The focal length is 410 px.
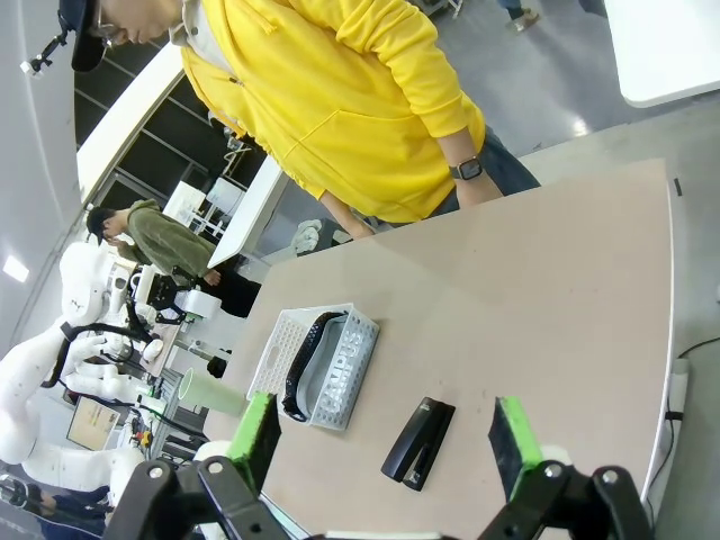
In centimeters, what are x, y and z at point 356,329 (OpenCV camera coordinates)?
(-0.9, 8.8, 68.6)

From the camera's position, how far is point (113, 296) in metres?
0.754

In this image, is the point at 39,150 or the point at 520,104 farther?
the point at 39,150

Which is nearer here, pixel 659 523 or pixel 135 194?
pixel 659 523

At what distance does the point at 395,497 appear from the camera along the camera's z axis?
0.496 meters

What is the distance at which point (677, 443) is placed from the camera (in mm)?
792

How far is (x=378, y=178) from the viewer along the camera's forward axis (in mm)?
787

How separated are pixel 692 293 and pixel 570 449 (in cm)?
99.4

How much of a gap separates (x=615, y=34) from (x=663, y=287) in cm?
53.6

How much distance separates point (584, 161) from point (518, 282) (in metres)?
1.384

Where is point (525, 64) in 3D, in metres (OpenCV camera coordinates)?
(1.056, -1.364, 2.229)

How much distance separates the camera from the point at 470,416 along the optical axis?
1.557 feet

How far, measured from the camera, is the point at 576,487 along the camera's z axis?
87 millimetres

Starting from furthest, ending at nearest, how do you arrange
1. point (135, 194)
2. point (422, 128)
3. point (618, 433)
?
point (135, 194)
point (422, 128)
point (618, 433)

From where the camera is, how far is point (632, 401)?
324 mm

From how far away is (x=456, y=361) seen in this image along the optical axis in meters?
0.541

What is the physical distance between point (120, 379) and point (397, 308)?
2503mm
